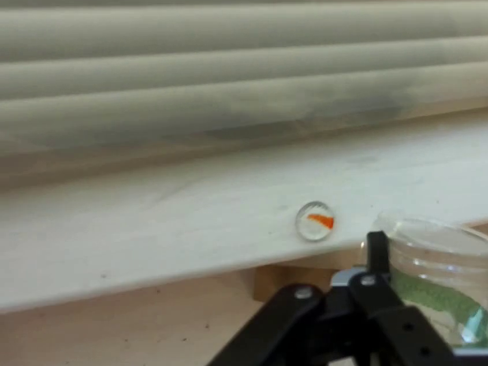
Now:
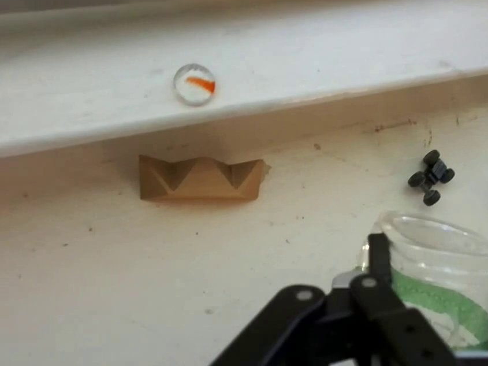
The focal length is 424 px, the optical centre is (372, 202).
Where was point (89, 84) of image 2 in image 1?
[222, 223]
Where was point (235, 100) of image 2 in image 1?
[352, 235]
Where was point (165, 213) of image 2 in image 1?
hidden
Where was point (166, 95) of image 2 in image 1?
[288, 231]
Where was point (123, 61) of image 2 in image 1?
[253, 199]
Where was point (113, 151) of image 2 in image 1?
hidden
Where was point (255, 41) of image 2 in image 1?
[377, 173]
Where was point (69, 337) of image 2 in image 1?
out of view
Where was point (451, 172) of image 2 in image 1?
out of view
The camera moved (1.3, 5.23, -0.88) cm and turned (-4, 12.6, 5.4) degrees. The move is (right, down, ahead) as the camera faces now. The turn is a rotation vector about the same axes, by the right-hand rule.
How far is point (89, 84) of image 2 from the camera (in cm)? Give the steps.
Match in image 1: (222, 223)
Lens distortion: small
With the camera's turn undone = (222, 223) rotated by (4, -12.6, -5.4) degrees = (108, 214)
Parallax in y = 214 - 84 = 130 px
Pixels from centre = 214 - 202 = 12 px
Depth = (focal length * move down - pixels from centre * move ahead) / parallax = (424 * 5.23 - 12 * (-0.88)) / 130 = (2217.52 - (-10.56)) / 130 = 2228.08 / 130 = 17.1 cm
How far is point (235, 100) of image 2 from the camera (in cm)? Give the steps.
Match in image 1: (352, 235)
Lens distortion: small
With the camera's turn undone = (352, 235) rotated by (4, -12.6, -5.4) degrees = (258, 212)
Parallax in y = 212 - 100 = 112 px
Pixels from centre = 212 - 202 = 10 px
Depth = (focal length * move down - pixels from centre * move ahead) / parallax = (424 * 5.23 - 10 * (-0.88)) / 112 = (2217.52 - (-8.8)) / 112 = 2226.32 / 112 = 19.9 cm
